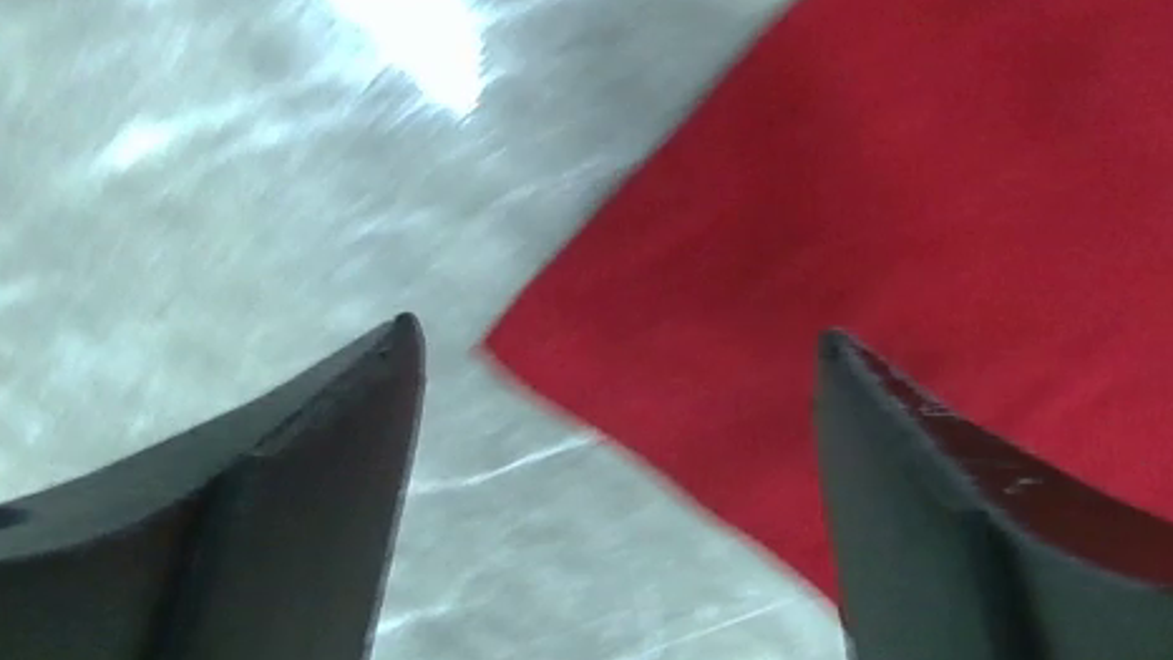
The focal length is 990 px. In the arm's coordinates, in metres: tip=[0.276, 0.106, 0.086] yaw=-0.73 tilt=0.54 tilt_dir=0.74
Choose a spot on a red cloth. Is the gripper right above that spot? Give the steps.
Red cloth: pixel (1101, 137)
Where the gripper would land: (611, 199)
Error right in the image ≈ 0.105 m
Error up in the image ≈ 0.015 m
Image right, in the arm's axes = (cos(yaw), sin(yaw)) = (cos(-0.73), sin(-0.73)) = (0.745, -0.667)
Image up, in the arm's axes = (-sin(yaw), cos(yaw)) = (0.667, 0.745)
Move = error right × image right + error up × image up = 0.105 × (0.745, -0.667) + 0.015 × (0.667, 0.745) = (0.088, -0.059) m
Goal = tip + move = (0.276, 0.106) + (0.088, -0.059) = (0.364, 0.047) m
Length of the move = √(0.088² + (-0.059)²) = 0.106 m
Lined up (within 0.02 m)? 0.106 ≥ 0.02, so no
